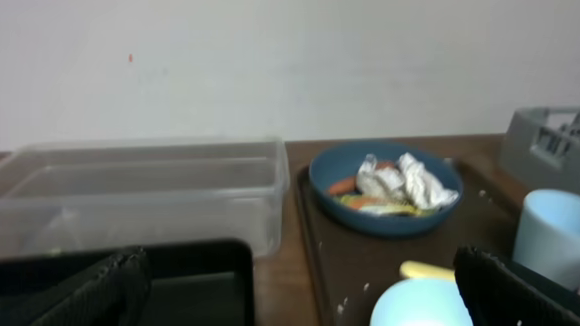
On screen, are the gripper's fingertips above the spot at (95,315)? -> yes
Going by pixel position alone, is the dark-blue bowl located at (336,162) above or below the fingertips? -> above
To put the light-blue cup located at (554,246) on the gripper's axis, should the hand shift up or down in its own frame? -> down
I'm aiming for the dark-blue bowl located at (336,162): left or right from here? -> right
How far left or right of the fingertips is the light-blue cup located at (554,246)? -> 236 millimeters right
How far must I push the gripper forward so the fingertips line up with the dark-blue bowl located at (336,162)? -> around 377 millimeters
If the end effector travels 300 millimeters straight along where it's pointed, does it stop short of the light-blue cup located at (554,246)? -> no
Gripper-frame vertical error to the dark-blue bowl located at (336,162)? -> 175 millimeters down
